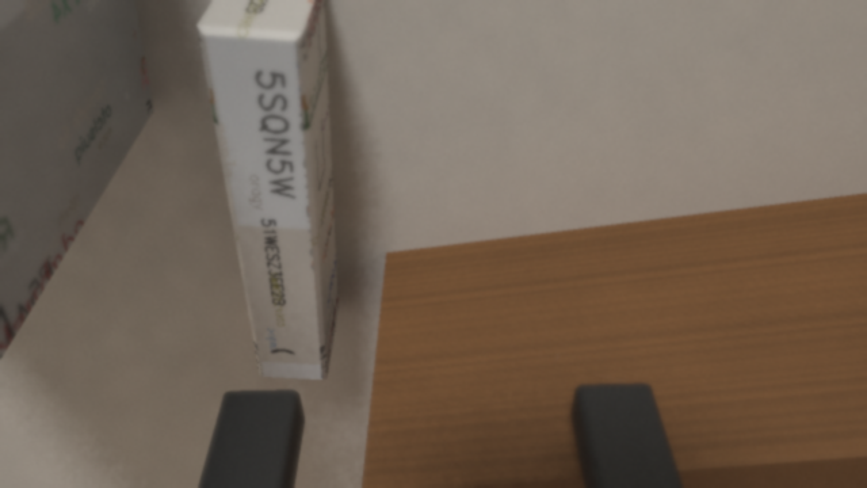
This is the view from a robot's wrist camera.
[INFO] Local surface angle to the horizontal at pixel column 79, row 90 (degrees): 90
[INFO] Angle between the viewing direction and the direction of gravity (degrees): 42
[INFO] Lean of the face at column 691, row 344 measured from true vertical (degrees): 0
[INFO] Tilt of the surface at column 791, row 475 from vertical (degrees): 90
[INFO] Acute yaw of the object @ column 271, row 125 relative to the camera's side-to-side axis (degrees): 86
